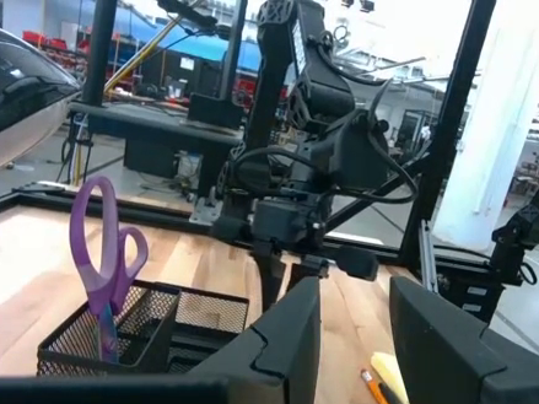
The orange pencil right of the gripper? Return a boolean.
true
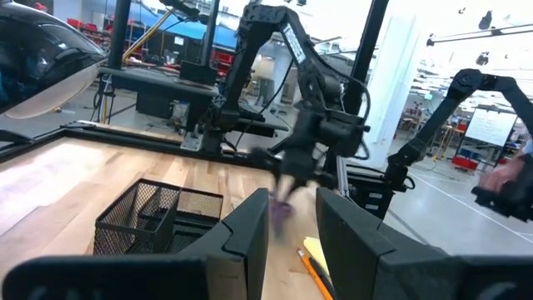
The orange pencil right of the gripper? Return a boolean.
true
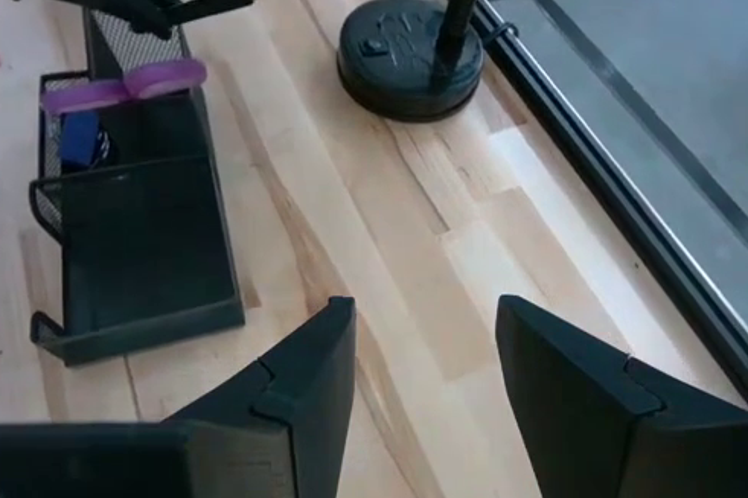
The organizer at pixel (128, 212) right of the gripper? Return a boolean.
false
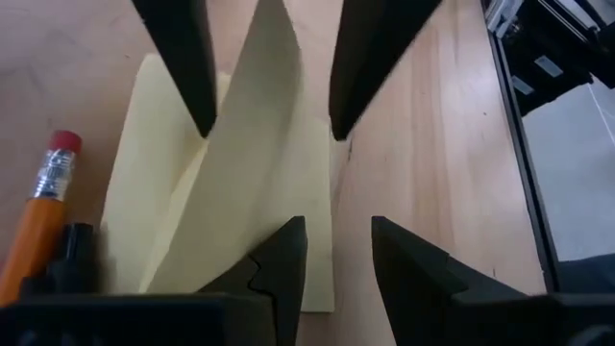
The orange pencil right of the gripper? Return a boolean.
false
